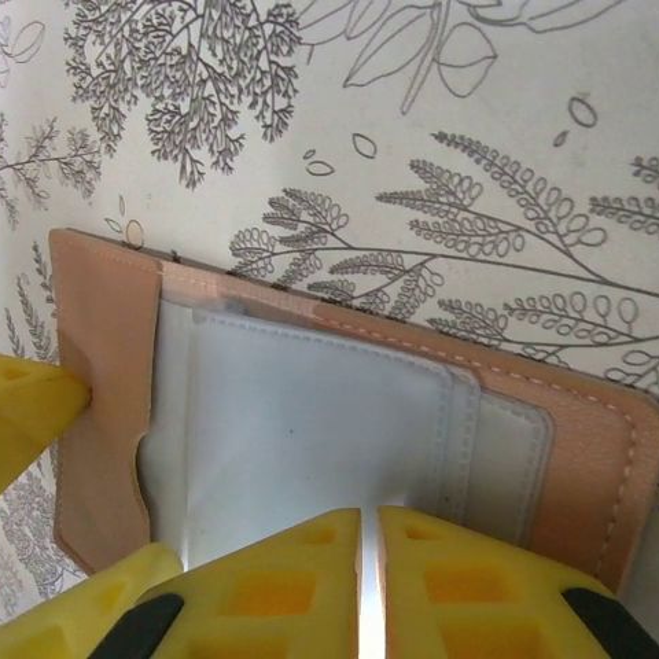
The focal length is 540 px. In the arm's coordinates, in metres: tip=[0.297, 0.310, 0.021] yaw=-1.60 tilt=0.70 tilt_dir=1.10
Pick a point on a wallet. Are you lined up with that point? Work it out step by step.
Wallet: pixel (607, 468)
Going straight down, the gripper lands at: (389, 519)
Offset right in the image ~ 0.036 m
Offset up in the image ~ 0.018 m
Image right, in the arm's axes = (cos(yaw), sin(yaw)) = (cos(-1.60), sin(-1.60)) = (-0.029, -1.000)
Image up, in the arm's axes = (-sin(yaw), cos(yaw)) = (1.000, -0.029)
Move = offset right * image right + offset up * image up = 0.036 * (-0.029, -1.000) + 0.018 * (1.000, -0.029) = (0.017, -0.037) m
Goal = tip + move = (0.297, 0.310) + (0.017, -0.037) = (0.314, 0.273) m
Distance to move = sqrt(0.017**2 + (-0.037)**2) = 0.041 m
Lined up (within 0.02 m)? 0.041 >= 0.02, so no
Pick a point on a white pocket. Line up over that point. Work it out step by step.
White pocket: pixel (320, 427)
Going straight down, the gripper lands at: (389, 519)
Offset right in the image ~ -0.014 m
Offset up in the image ~ 0.015 m
Image right, in the arm's axes = (cos(yaw), sin(yaw)) = (cos(-1.60), sin(-1.60)) = (-0.029, -1.000)
Image up, in the arm's axes = (-sin(yaw), cos(yaw)) = (1.000, -0.029)
Move = offset right * image right + offset up * image up = -0.014 * (-0.029, -1.000) + 0.015 * (1.000, -0.029) = (0.015, 0.014) m
Goal = tip + move = (0.297, 0.310) + (0.015, 0.014) = (0.312, 0.324) m
Distance to move = sqrt(0.015**2 + 0.014**2) = 0.021 m
Already lined up (within 0.02 m)? 0.021 >= 0.02, so no
